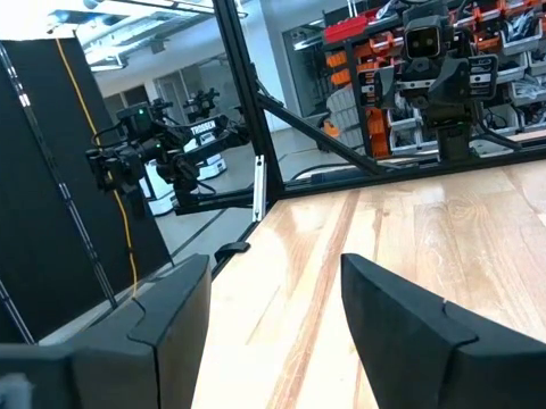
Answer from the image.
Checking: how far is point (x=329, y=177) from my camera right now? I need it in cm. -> 80 centimeters from the camera.
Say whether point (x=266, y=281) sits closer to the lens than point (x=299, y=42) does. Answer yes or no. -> Yes
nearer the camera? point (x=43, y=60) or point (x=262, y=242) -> It looks like point (x=262, y=242) is nearer.
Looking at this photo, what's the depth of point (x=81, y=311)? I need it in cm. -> Somewhere near 197 centimeters.
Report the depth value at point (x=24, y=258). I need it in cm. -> About 174 centimeters.
